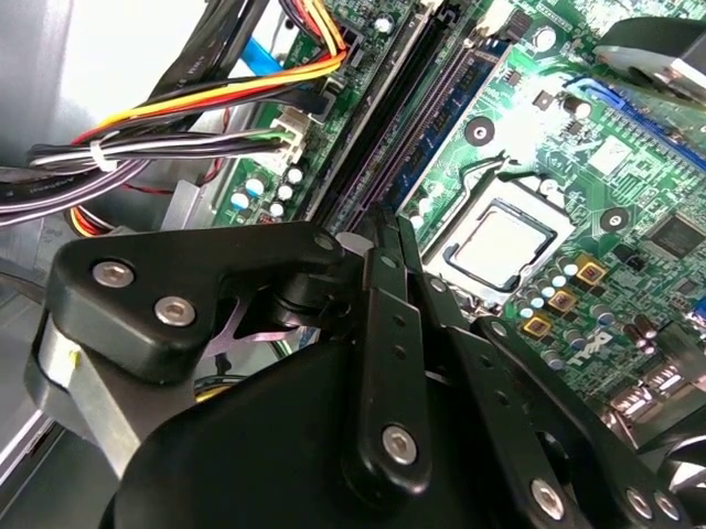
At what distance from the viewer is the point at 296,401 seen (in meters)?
0.07

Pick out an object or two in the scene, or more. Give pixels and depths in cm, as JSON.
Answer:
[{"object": "processor socket", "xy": [496, 241], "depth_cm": 19.7}, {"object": "bluish ram stick", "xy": [459, 105], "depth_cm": 17.0}]

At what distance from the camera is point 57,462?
209 mm

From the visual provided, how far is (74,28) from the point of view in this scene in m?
0.18

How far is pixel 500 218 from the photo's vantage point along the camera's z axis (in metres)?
0.19

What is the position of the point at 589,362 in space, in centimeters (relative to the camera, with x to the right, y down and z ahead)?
(13.0, 5.5, 23.7)

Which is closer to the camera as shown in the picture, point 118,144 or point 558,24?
point 118,144

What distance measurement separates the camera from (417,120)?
0.569 feet

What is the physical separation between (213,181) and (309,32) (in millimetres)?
95

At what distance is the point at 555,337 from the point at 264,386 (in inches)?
7.88

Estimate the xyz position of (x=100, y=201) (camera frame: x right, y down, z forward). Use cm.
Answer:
(-12.5, -3.0, 21.7)

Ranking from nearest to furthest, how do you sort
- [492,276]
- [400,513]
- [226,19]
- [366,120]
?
[400,513] → [226,19] → [366,120] → [492,276]

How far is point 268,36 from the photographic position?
0.560 ft

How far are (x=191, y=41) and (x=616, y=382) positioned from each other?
0.26 metres

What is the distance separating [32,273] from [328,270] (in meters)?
0.12

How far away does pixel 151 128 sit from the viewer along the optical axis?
133mm

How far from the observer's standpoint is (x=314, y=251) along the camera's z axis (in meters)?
0.11

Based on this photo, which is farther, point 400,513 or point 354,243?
point 354,243
